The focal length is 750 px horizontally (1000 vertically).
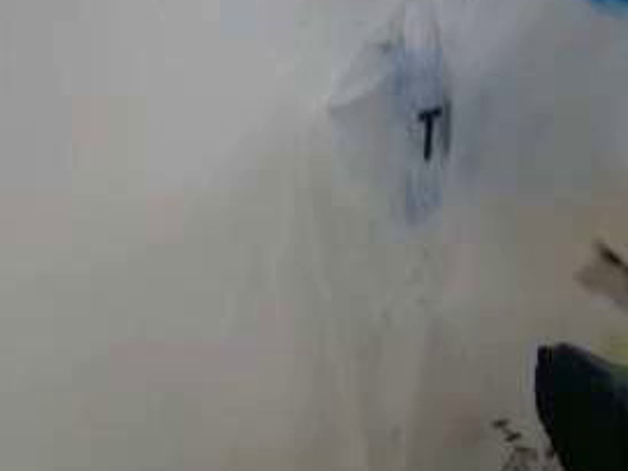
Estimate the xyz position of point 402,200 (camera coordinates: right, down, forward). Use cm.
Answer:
(5.3, -1.5, 49.6)

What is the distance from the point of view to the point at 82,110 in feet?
1.49

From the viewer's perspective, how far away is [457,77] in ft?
1.71

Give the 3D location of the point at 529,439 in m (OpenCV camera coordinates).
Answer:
(0.155, 0.113, 0.576)

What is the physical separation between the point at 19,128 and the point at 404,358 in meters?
0.27

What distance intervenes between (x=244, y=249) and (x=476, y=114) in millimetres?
166

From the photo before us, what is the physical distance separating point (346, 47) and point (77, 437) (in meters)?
0.26

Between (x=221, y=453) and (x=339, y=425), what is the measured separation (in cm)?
8.9

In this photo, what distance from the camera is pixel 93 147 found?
1.502ft

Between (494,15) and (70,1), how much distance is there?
0.28m

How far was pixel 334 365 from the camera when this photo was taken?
53.9 centimetres

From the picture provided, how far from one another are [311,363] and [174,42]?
7.37 inches

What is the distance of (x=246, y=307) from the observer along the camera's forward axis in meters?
0.51

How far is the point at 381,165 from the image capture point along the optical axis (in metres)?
0.49

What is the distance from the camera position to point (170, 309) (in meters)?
0.49

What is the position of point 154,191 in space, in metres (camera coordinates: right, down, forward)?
(-0.102, -0.021, 0.475)

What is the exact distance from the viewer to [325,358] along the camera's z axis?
53.5cm

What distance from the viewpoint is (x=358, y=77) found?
51.9 cm
